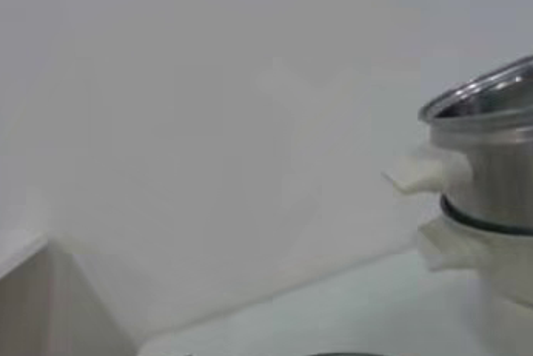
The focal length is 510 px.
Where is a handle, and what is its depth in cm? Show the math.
Position in the image: (432, 170)
Opposite edges: (388, 170), (470, 166)
Span in the image = √((470 - 388)² + (170 - 166)²) = 82 px
True span ≈ 5.9 cm
Distance from the camera = focal length · true span / span in the image = 510 · 5.9 / 82 = 36.7 cm
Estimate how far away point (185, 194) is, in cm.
69.5
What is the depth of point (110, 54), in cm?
64.4
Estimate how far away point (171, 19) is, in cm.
62.7
